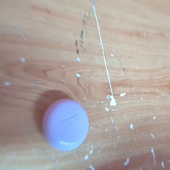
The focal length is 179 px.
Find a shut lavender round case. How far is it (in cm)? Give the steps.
Position in the image: (65, 124)
Edges: (41, 125), (88, 125)
Apparent span = 88 - 41 = 47 px
True span ≈ 4.9 cm
Depth = focal length * true span / apparent span = 179 * 4.9 / 47 = 18.7 cm
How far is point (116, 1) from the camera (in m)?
0.27
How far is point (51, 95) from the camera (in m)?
0.20
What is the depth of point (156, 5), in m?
0.32
